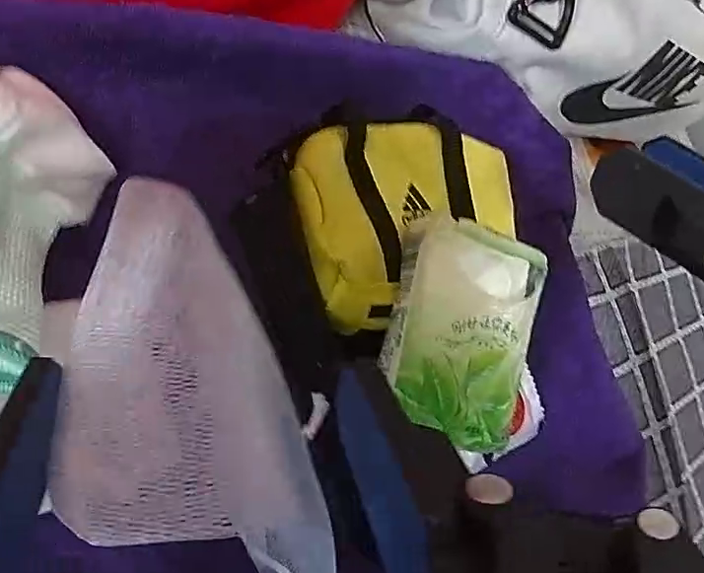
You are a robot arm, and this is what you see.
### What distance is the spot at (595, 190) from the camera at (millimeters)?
147 millimeters

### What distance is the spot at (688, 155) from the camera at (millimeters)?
172 millimeters

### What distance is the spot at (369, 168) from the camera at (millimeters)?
219 millimeters

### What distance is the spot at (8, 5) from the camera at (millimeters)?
158 millimeters

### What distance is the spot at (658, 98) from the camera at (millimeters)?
329 millimeters

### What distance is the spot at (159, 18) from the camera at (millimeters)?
188 millimeters

